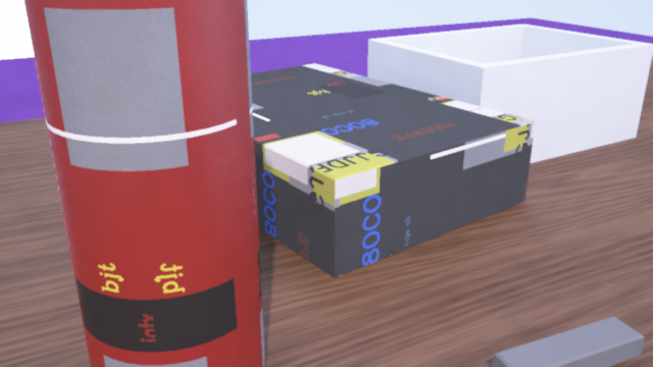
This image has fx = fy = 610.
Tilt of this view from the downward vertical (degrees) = 68
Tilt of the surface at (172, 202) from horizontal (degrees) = 90
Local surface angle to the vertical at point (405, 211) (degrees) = 0
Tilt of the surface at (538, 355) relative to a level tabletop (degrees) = 0
